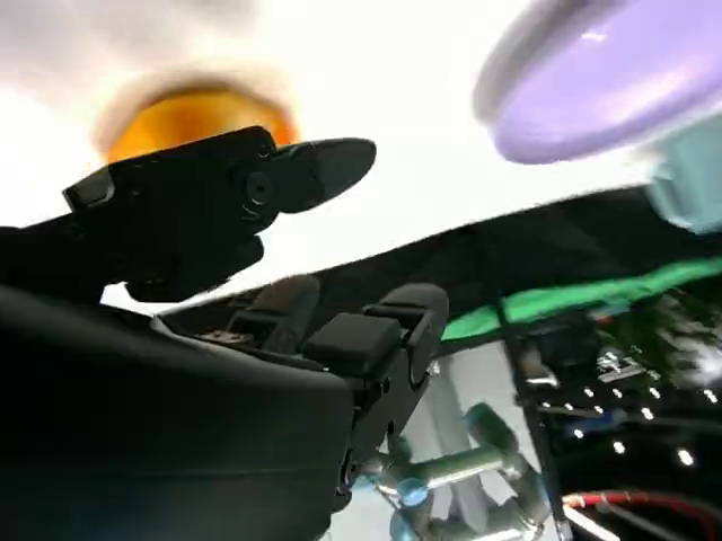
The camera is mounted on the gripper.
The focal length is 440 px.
Of point (556, 136) and point (158, 81), which sits deeper in the scene?
Answer:
point (556, 136)
I need to know: is point (686, 416) over 8 meters from the camera?
Answer:
No
what depth is point (448, 395) at
Use m.
Answer:
1.522
